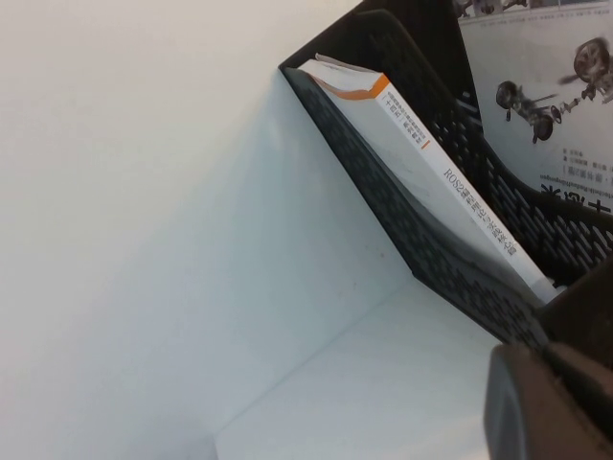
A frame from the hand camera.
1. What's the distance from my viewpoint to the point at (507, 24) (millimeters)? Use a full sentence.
The point at (507, 24) has a depth from the camera of 452 mm.
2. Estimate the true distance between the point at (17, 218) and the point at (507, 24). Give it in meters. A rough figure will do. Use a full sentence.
The distance of the point at (17, 218) from the point at (507, 24) is about 0.42 m.
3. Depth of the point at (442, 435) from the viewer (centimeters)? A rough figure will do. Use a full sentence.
The point at (442, 435) has a depth from the camera of 45 cm.
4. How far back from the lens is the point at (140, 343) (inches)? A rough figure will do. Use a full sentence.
The range from the camera to the point at (140, 343) is 21 in.
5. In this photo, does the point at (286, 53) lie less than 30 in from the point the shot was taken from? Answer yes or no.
yes
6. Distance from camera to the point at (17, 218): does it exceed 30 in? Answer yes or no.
no
